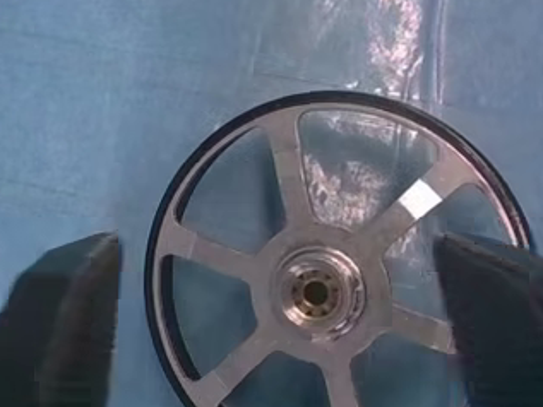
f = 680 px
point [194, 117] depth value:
17.7 cm
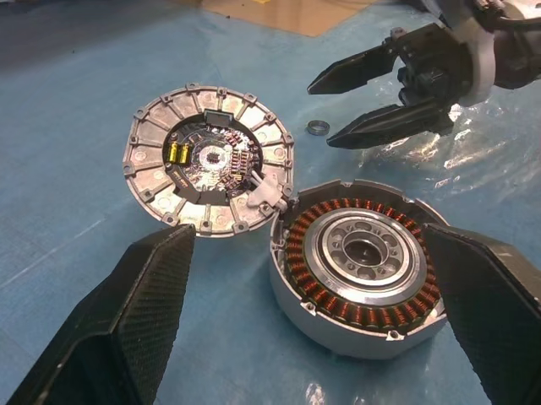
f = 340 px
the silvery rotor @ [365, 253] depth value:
16.4 cm
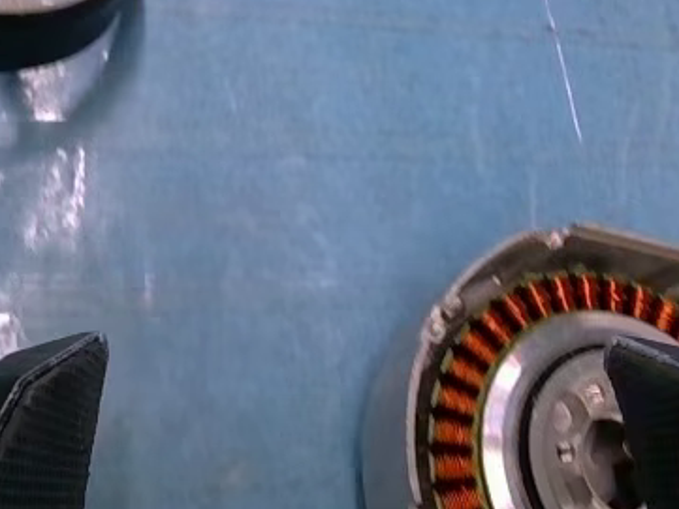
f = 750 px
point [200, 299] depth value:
15.6 cm
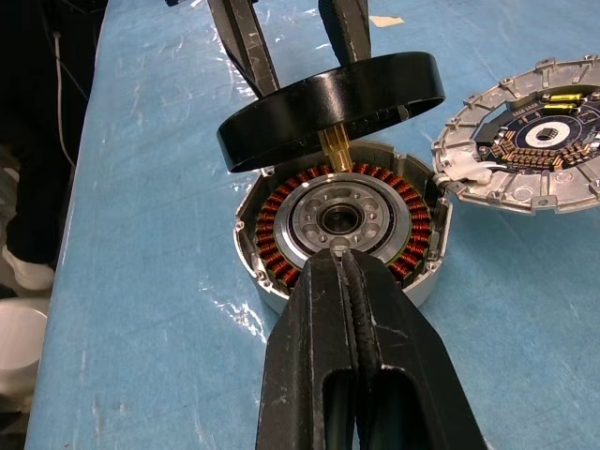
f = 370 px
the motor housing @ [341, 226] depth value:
16.0 cm
